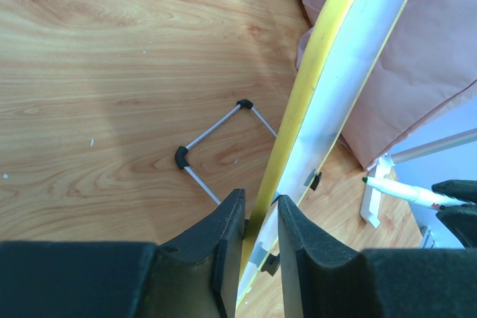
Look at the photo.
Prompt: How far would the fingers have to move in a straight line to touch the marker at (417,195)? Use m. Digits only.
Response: 0.085

